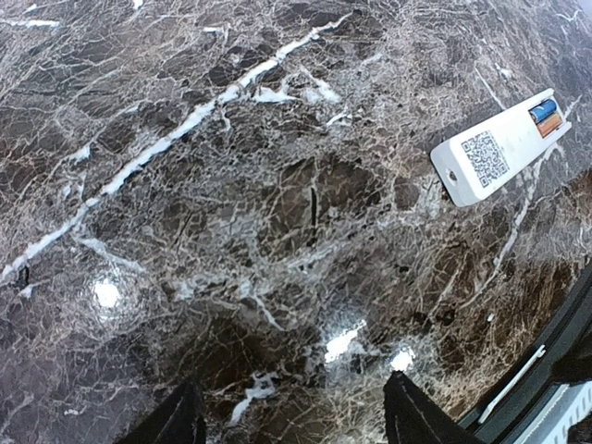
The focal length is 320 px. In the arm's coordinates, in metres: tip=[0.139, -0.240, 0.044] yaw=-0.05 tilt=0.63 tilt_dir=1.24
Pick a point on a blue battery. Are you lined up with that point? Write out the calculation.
Blue battery: at (541, 111)
Going straight down, the gripper lands at: (278, 364)
Offset right in the picture ≈ 0.180 m
Offset up in the picture ≈ 0.140 m
Picture right, in the arm's axes = (cos(yaw), sin(yaw)) = (cos(-0.05), sin(-0.05)) = (0.999, -0.050)
Picture up, in the arm's axes = (-sin(yaw), cos(yaw)) = (0.050, 0.999)
Move = offset right × picture right + offset up × picture up = 0.180 × (0.999, -0.050) + 0.140 × (0.050, 0.999) = (0.187, 0.131) m
New position = tip + move = (0.139, -0.240) + (0.187, 0.131) = (0.326, -0.109) m
Length of the move = √(0.187² + 0.131²) = 0.228 m
Lined up (within 0.02 m)? 0.228 ≥ 0.02, so no
